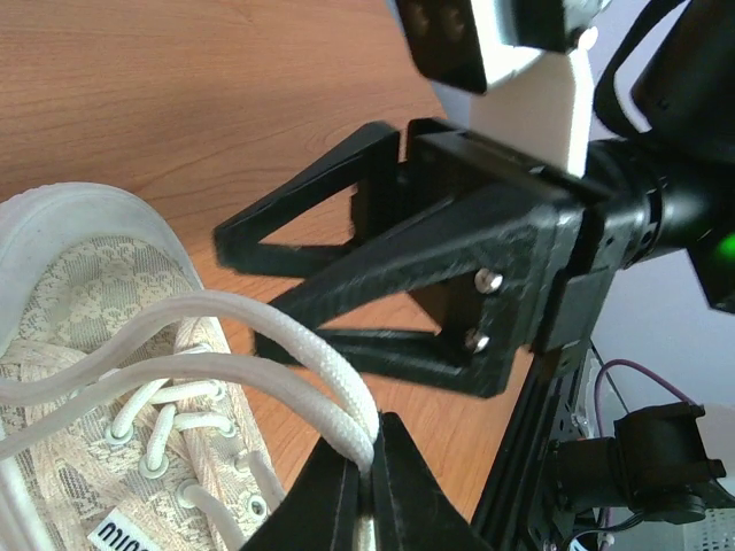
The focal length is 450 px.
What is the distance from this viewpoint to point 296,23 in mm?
422

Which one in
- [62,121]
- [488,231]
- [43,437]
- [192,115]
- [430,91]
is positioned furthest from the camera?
[430,91]

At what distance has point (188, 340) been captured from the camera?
18.0 centimetres

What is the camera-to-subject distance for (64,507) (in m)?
0.134

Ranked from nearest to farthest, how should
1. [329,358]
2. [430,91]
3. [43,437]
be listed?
[329,358] < [43,437] < [430,91]

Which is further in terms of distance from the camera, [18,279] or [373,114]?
[373,114]

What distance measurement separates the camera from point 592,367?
2.174ft

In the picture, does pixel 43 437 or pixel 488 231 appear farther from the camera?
pixel 43 437

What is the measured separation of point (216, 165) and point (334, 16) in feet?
0.958

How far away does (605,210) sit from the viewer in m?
0.116

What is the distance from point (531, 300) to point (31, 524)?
161 millimetres

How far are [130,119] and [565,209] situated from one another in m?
0.243

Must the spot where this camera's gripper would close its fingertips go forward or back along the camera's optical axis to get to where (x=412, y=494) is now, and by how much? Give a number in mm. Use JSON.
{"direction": "back", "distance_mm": 34}

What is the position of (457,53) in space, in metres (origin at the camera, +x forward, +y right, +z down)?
(0.127, 0.027, -0.064)

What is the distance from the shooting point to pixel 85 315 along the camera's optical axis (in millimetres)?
168

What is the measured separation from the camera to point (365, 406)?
0.254 feet

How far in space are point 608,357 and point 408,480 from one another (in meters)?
0.757

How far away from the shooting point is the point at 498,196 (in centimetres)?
11.9

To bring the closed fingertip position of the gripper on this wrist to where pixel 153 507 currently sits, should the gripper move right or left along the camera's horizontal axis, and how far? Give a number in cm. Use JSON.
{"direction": "left", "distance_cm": 6.8}

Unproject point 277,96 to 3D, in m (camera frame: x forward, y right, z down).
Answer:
(0.360, -0.069, -0.146)

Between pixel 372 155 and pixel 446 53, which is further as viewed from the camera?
pixel 372 155

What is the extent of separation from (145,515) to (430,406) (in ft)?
0.834

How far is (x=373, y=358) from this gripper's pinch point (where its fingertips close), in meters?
0.035

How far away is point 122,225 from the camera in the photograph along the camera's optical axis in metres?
0.177

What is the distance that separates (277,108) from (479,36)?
267 millimetres

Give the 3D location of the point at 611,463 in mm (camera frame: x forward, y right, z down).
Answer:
(405, 226, 169)

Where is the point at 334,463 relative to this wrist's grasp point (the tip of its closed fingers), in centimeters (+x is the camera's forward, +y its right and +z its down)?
(-2.4, -0.5, -0.5)
